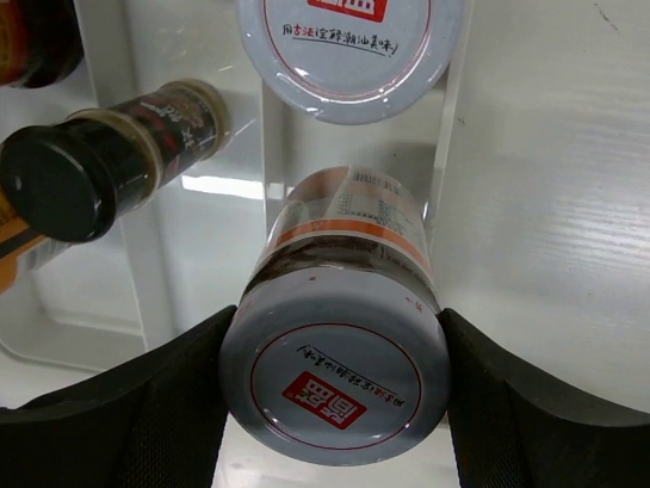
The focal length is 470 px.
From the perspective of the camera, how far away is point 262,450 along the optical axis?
0.368 meters

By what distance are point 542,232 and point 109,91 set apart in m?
0.229

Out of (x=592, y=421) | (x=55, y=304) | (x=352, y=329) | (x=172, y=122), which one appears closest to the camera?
(x=592, y=421)

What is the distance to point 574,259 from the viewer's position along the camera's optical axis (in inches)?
9.60

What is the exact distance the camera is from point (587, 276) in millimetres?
246

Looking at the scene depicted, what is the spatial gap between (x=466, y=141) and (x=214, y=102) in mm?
126

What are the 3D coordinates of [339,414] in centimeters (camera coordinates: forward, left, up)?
(12.1, -0.4, -4.4)

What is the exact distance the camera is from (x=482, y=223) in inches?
9.68

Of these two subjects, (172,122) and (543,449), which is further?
(172,122)

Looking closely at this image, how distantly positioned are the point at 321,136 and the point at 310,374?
15.2cm

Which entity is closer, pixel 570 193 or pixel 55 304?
pixel 570 193

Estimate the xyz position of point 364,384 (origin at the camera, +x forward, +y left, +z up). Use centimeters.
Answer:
(11.5, -1.0, -3.5)

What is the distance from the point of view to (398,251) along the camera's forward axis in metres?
0.128

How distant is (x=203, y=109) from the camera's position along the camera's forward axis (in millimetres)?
226

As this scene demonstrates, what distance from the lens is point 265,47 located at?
0.433 ft

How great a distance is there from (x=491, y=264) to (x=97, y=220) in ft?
0.639

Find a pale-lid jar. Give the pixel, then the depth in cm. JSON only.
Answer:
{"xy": [338, 381], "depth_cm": 11.5}

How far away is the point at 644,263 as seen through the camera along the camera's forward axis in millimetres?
235
